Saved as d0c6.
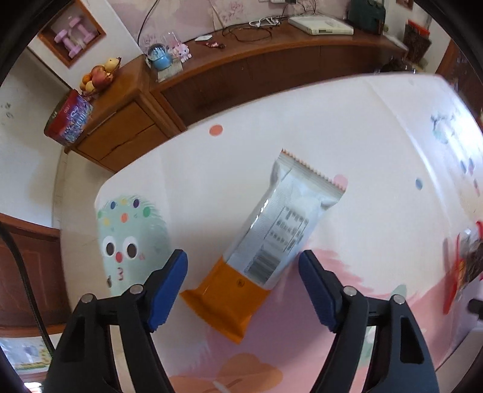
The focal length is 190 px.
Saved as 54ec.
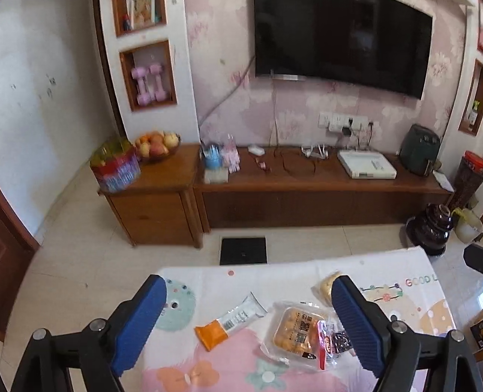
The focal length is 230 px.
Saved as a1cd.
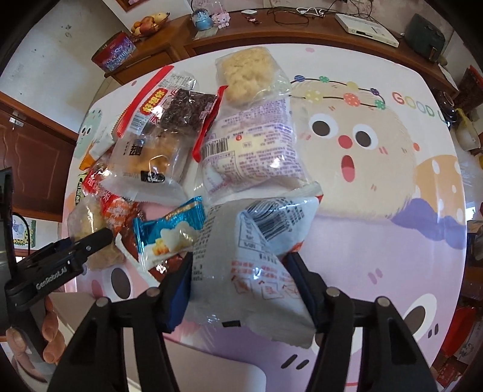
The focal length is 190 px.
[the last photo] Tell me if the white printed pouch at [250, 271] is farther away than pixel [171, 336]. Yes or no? no
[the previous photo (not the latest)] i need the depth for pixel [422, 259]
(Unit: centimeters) 43.9 cm
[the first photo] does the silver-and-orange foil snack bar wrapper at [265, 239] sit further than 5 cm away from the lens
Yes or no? yes
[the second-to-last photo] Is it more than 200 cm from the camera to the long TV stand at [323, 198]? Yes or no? no
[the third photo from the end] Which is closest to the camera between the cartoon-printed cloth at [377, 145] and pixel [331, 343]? pixel [331, 343]
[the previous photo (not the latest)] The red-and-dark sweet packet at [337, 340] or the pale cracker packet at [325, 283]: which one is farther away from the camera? the pale cracker packet
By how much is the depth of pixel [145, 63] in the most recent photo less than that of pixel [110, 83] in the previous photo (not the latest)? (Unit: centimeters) 162.4 cm
